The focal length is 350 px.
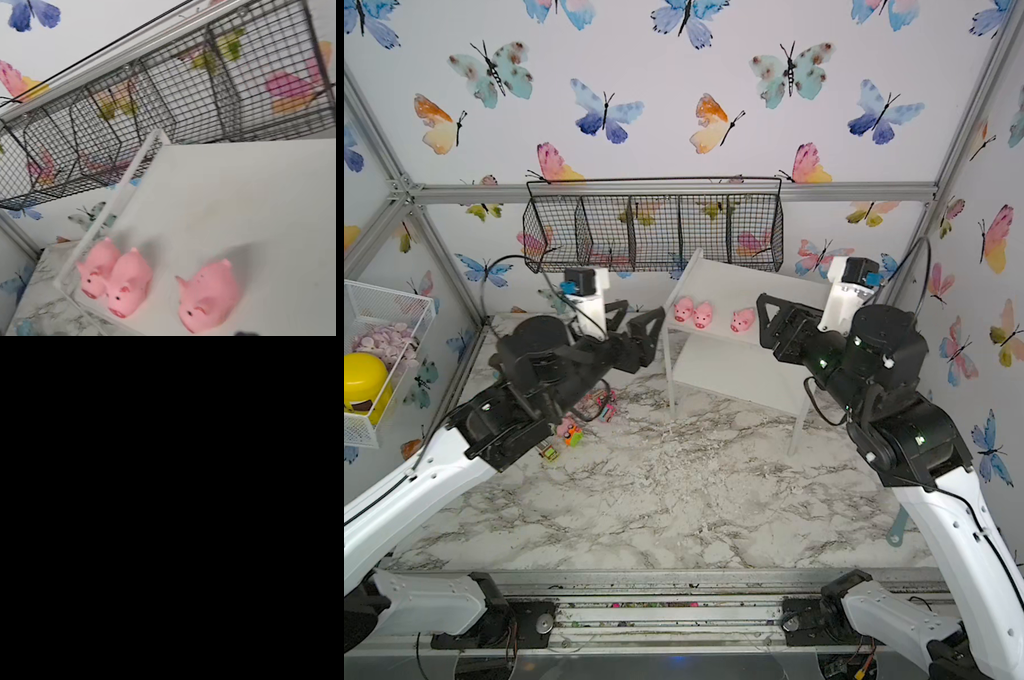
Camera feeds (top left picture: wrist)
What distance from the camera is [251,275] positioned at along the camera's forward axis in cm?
26.0

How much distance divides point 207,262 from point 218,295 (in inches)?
1.76

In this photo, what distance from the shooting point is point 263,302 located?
0.244 metres

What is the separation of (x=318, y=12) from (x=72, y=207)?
0.638 m

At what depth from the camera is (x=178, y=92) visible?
22.80 inches

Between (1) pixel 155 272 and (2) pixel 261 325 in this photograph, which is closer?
(2) pixel 261 325

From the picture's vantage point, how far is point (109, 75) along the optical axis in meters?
0.560

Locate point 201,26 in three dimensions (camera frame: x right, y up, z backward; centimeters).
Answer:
(4.2, 18.6, -49.7)

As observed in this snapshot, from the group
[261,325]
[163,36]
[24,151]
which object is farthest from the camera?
[24,151]

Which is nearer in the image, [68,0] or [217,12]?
[217,12]

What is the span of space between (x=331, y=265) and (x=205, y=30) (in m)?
0.353

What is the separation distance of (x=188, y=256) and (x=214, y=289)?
0.188 feet

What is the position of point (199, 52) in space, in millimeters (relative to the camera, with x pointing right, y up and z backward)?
(42, 161, -529)

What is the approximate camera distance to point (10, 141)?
72.4 cm

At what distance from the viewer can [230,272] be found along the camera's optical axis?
0.256m

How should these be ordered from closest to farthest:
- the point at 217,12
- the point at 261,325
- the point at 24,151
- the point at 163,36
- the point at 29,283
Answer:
1. the point at 261,325
2. the point at 217,12
3. the point at 163,36
4. the point at 24,151
5. the point at 29,283

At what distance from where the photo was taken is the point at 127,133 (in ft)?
2.142

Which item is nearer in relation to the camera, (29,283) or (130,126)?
(130,126)

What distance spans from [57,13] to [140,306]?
45.2 cm

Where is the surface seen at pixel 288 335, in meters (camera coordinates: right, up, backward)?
(0.068, -0.093, -0.224)

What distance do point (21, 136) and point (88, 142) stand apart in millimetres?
155

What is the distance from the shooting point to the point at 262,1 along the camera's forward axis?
1.529ft

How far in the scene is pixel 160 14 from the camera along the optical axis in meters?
0.512
